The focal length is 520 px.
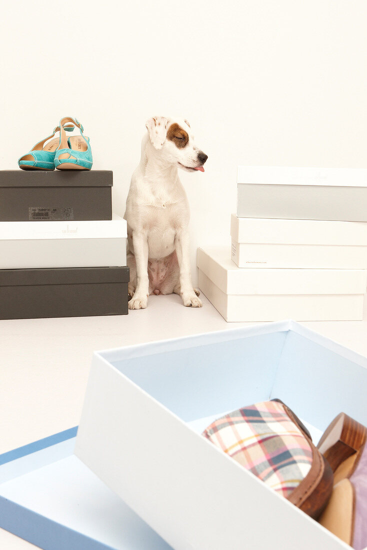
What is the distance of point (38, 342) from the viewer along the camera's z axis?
4.73 feet

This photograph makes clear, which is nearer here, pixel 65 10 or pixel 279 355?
pixel 279 355

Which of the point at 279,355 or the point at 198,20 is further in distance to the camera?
the point at 198,20

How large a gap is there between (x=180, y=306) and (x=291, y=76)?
3.67 ft

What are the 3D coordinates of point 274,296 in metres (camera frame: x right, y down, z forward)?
(0.30, 0.07, 1.70)

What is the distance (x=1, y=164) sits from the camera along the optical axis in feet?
6.77

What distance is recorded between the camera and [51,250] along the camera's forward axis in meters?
1.71

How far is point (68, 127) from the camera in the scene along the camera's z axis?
1.90 metres

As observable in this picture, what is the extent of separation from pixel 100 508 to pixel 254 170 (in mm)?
1222

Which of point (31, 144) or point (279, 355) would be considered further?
point (31, 144)

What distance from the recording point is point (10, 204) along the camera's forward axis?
168cm

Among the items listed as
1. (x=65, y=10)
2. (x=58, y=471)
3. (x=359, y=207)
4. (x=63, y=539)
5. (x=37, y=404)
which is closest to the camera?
(x=63, y=539)

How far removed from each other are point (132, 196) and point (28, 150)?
527 millimetres

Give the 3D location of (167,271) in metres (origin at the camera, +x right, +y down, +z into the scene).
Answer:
(-0.06, -0.01, 2.08)

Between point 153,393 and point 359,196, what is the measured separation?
4.05 feet

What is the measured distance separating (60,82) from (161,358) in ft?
5.62

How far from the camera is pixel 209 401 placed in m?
0.73

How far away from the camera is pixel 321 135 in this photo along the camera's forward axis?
2.28 m

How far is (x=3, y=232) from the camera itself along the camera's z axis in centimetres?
168

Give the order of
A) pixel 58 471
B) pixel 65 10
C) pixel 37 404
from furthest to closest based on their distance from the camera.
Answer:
pixel 65 10, pixel 37 404, pixel 58 471

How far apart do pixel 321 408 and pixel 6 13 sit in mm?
1919

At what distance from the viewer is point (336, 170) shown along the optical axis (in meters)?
1.64

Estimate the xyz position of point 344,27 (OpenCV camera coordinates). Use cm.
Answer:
(69, -105, 221)
